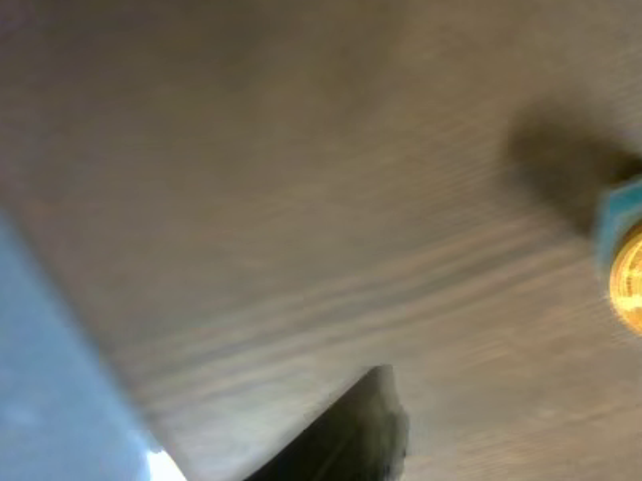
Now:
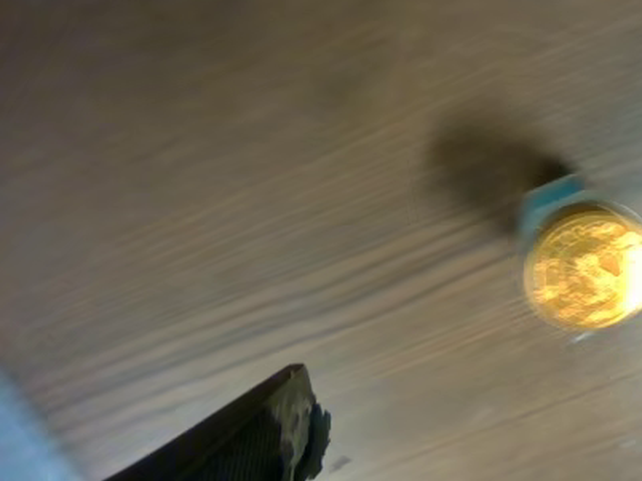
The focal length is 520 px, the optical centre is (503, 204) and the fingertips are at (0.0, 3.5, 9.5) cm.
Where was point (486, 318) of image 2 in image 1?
[561, 319]
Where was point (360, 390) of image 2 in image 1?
[426, 383]
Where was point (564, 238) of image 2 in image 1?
out of view
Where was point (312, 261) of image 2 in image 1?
[386, 253]
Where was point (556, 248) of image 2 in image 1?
[639, 256]
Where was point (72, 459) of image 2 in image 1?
[153, 427]
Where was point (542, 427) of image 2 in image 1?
[609, 431]
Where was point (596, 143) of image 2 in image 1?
out of view
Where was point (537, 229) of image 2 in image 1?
[618, 232]
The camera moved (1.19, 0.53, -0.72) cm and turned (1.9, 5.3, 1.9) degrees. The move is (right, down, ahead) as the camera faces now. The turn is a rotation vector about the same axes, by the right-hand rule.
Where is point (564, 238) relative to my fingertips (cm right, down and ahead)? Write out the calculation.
In image 1: out of view, so can't triangulate
Depth ≈ 15.5 cm
Right of the camera = (x − centre x) × depth / focal length = (564 − 503) × 15.5 / 520 = 1.8 cm
Down from the camera = (y − centre y) × depth / focal length = (238 − 204) × 15.5 / 520 = 1.0 cm
From the fingertips = (right, down, depth) − fingertips = (1.8, 1.0, 15.5) − (0.0, 3.5, 9.5) = (1.8, -2.5, 6.0) cm
Between the fingers? no
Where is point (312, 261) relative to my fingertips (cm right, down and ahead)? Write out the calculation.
In image 1: (386, 253)
Lens distortion: small
Corrected for the turn = (386, 253) rotated by (-1.9, -5.3, -1.9) degrees = (336, 277)
Shift in x = 336 − 312 = 24 px
Pixels from centre = 336 − 503 = -167 px
Depth = (focal length × move right − pixels from centre × move ahead) / shift = (520 × 1.19 − (-167) × (-0.72)) / 24 = (618.8 − 120.24) / 24 = 498.56 / 24 = 20.8 cm
Right of the camera = (x − centre x) × depth / focal length = (312 − 503) × 20.8 / 520 = -7.6 cm
Down from the camera = (y − centre y) × depth / focal length = (261 − 204) × 20.8 / 520 = 2.3 cm
From the fingertips = (right, down, depth) − fingertips = (-7.6, 2.3, 20.8) − (0.0, 3.5, 9.5) = (-7.6, -1.2, 11.3) cm
Between the fingers? no
